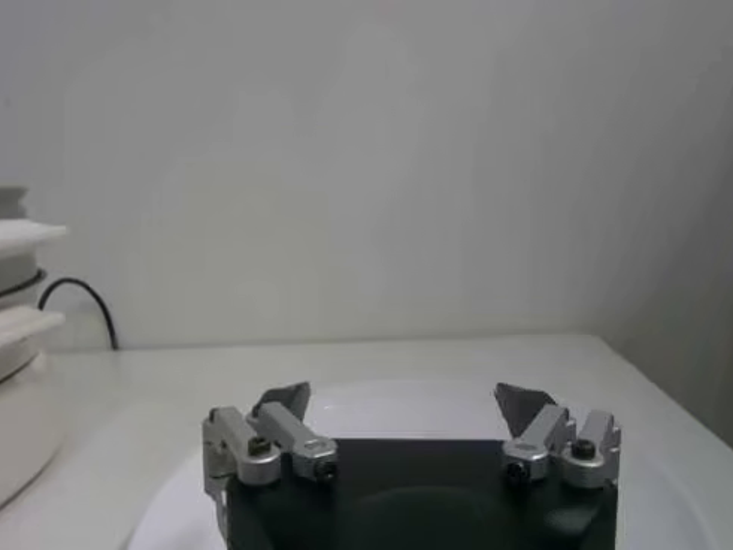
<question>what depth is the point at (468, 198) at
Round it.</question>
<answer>0.61m</answer>
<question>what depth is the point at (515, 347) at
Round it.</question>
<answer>0.60m</answer>
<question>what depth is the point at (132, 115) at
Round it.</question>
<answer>0.60m</answer>
